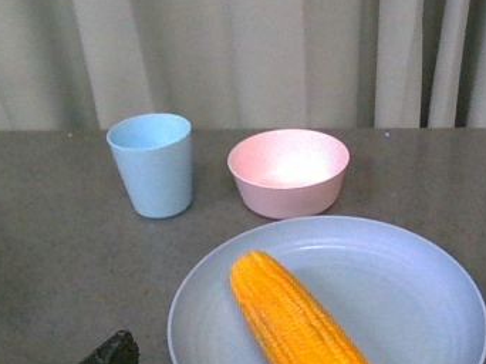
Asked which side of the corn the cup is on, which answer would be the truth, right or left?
Left.
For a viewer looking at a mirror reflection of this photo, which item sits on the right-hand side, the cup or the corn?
The cup.
